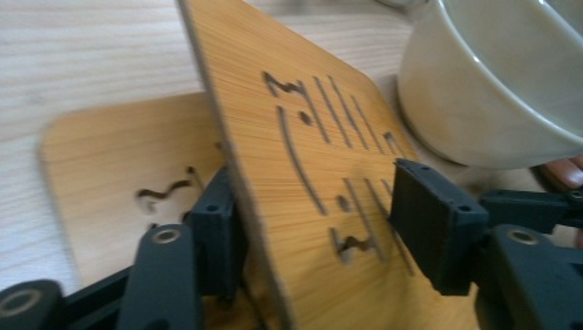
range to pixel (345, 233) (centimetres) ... 8.3
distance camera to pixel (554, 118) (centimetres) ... 12.8
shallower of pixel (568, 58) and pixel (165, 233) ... pixel (165, 233)
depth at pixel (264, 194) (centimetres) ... 6.9
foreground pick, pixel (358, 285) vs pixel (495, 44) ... pixel (358, 285)
